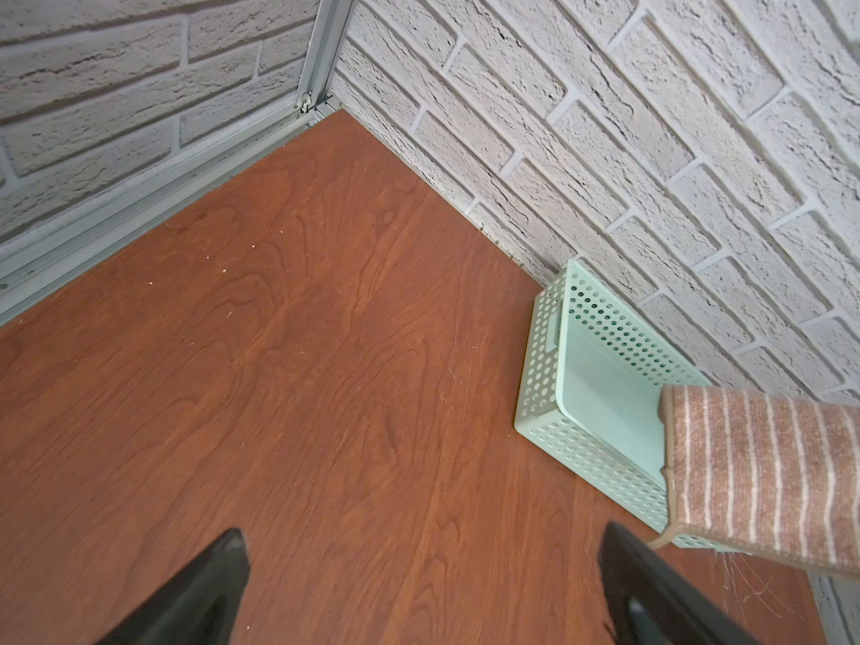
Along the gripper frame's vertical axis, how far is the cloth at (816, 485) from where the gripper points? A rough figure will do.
5 inches down

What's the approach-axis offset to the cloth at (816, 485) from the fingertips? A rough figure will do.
Roughly 5 inches

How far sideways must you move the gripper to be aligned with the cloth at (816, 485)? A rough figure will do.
12 inches right

